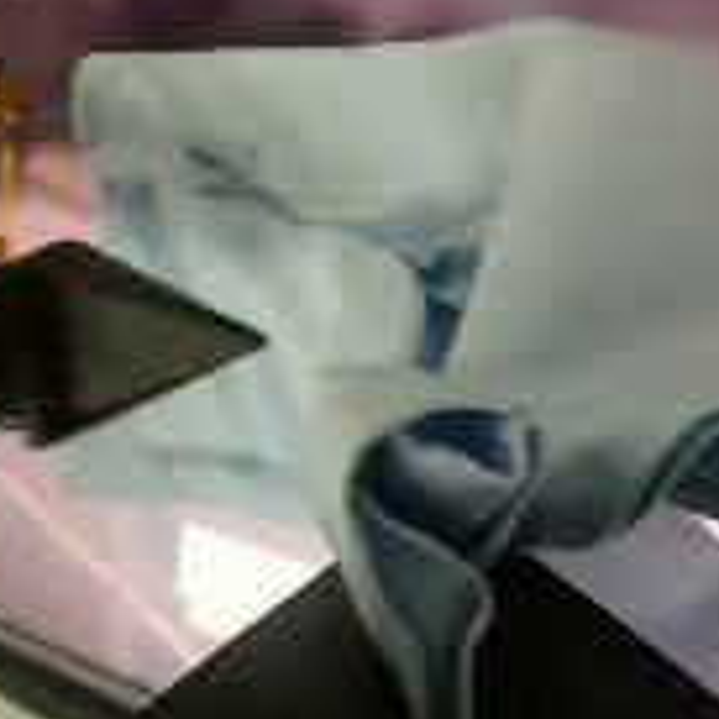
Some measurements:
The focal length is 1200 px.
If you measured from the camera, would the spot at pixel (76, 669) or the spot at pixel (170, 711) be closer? The spot at pixel (170, 711)
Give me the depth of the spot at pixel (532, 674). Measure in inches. 5 inches
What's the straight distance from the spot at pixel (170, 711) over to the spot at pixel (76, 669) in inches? 26 inches
